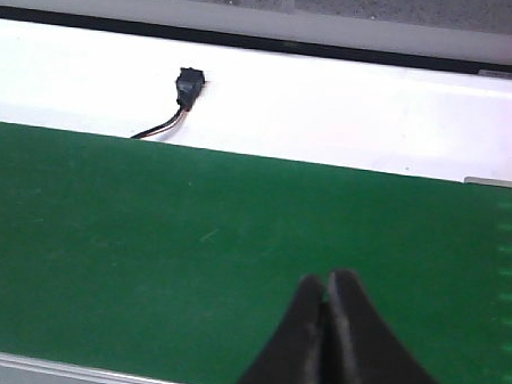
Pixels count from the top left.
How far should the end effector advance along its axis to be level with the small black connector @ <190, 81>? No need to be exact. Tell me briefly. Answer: 38 cm ahead.
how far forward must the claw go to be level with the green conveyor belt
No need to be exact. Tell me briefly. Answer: 19 cm in the pointing direction.
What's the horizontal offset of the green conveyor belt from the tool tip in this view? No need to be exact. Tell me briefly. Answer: It's 11 cm to the left.
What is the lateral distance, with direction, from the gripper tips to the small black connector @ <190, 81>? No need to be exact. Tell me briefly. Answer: About 12 cm to the left.
